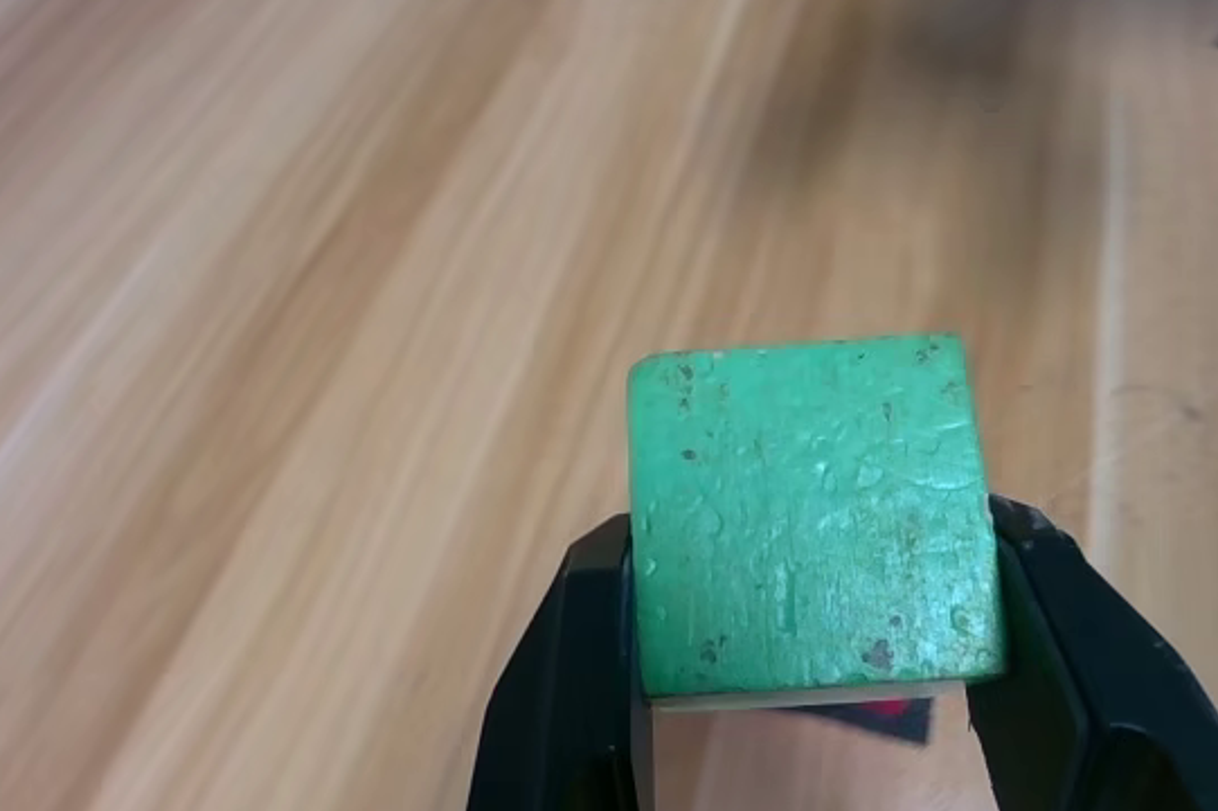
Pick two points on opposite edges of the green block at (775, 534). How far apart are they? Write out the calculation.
Physical span ≈ 4.1 cm
Opposite edges: (632, 545), (991, 519)
Span in the image = √((991 - 632)² + (545 - 519)²) = 360 px
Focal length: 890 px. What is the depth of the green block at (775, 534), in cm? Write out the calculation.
Distance = focal length × physical span / span in the image = 890 × 4.1 / 360 = 10.1 cm
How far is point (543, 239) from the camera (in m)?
0.29
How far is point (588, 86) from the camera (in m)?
0.33
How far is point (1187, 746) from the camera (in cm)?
7.6
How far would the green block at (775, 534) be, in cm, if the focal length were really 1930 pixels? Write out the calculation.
Distance = focal length × physical span / span in the image = 1930 × 4.1 / 360 = 22.0 cm
